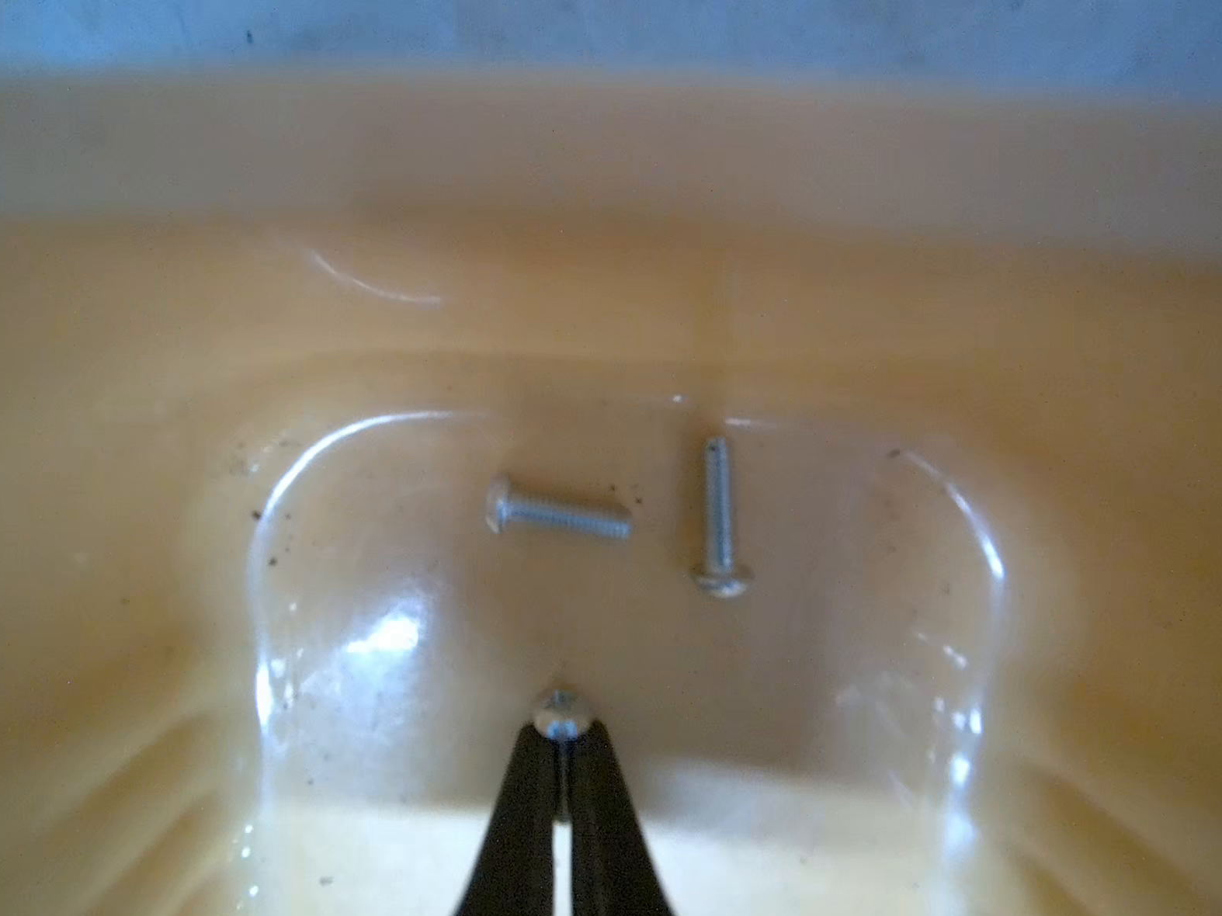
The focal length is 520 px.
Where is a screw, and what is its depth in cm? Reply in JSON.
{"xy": [508, 506], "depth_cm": 8.9}
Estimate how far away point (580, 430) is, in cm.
8.7
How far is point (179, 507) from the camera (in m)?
0.091
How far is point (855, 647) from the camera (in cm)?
9.1
